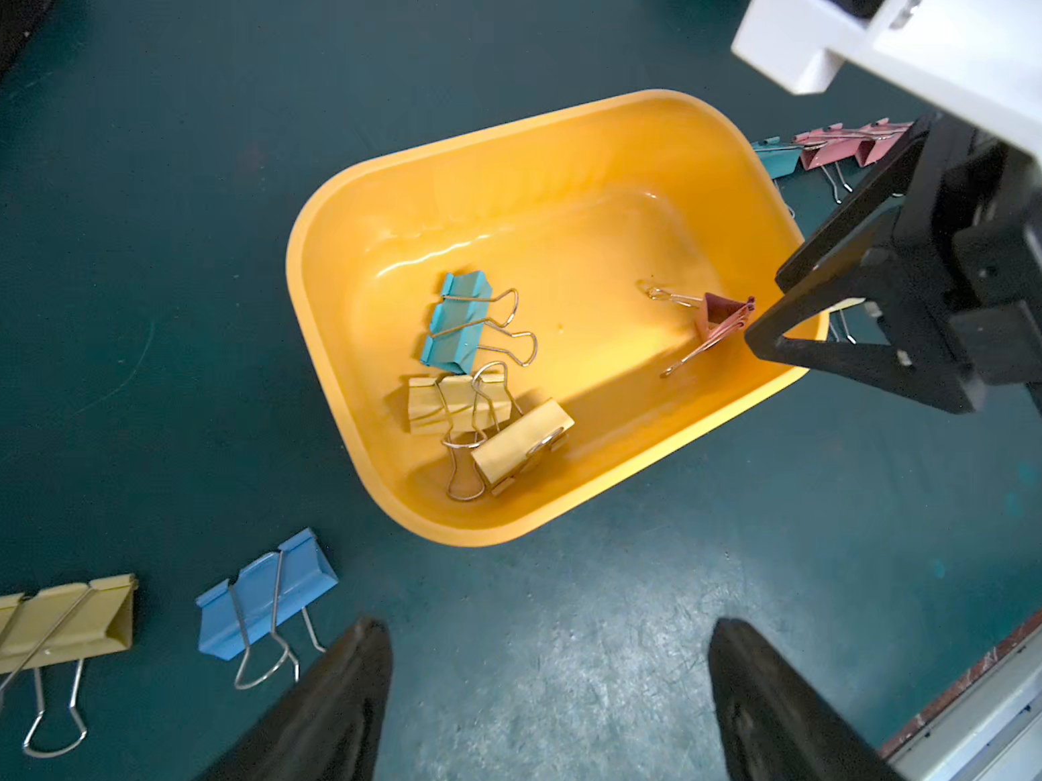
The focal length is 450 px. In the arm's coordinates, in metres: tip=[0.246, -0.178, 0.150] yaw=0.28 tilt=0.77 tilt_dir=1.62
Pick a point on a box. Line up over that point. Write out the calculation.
Box: pixel (612, 229)
Where the gripper would land: (489, 577)
Error right in the picture ≈ 0.070 m
Error up in the picture ≈ 0.193 m
Picture right, in the arm's axes = (cos(yaw), sin(yaw)) = (cos(0.28), sin(0.28)) = (0.961, 0.276)
Picture up, in the arm's axes = (-sin(yaw), cos(yaw)) = (-0.276, 0.961)
Move = error right × picture right + error up × picture up = 0.070 × (0.961, 0.276) + 0.193 × (-0.276, 0.961) = (0.014, 0.205) m
Target = tip + move = (0.246, -0.178) + (0.014, 0.205) = (0.260, 0.027) m
Length of the move = √(0.014² + 0.205²) = 0.205 m
Already lined up (within 0.02 m)? 0.205 ≥ 0.02, so no
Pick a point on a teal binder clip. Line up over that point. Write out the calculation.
Teal binder clip: pixel (458, 321)
Where the gripper would land: (489, 577)
Error right in the picture ≈ -0.022 m
Error up in the picture ≈ 0.124 m
Picture right, in the arm's axes = (cos(yaw), sin(yaw)) = (cos(0.28), sin(0.28)) = (0.961, 0.276)
Picture up, in the arm's axes = (-sin(yaw), cos(yaw)) = (-0.276, 0.961)
Move = error right × picture right + error up × picture up = -0.022 × (0.961, 0.276) + 0.124 × (-0.276, 0.961) = (-0.055, 0.113) m
Target = tip + move = (0.246, -0.178) + (-0.055, 0.113) = (0.191, -0.065) m
Length of the move = √((-0.055)² + 0.113²) = 0.126 m
Already lined up (within 0.02 m)? 0.126 ≥ 0.02, so no
